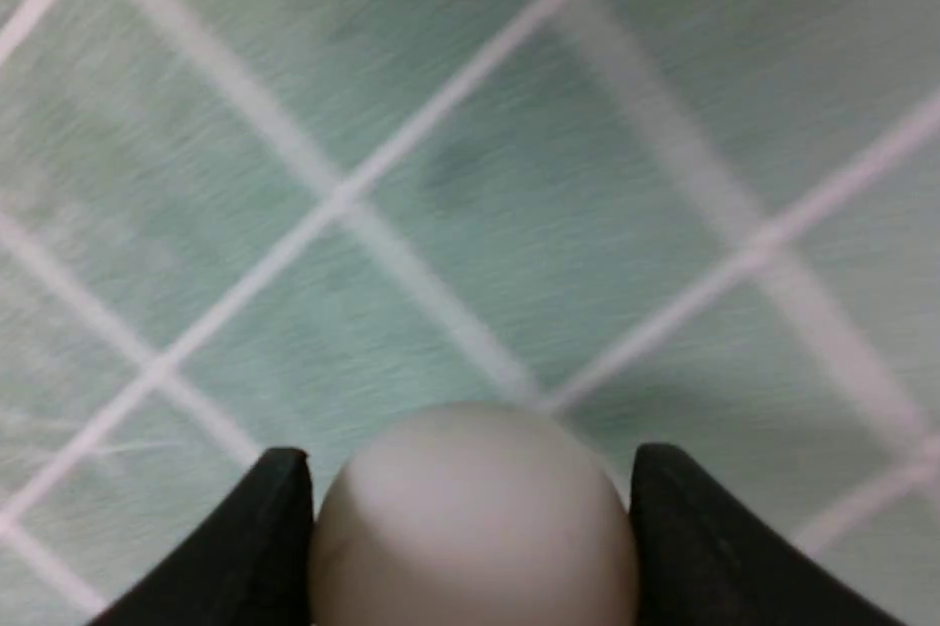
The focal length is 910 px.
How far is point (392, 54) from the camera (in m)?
0.121
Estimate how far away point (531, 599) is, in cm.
8.9
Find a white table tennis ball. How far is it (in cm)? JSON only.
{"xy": [475, 536], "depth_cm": 9.1}
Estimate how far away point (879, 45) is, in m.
0.118
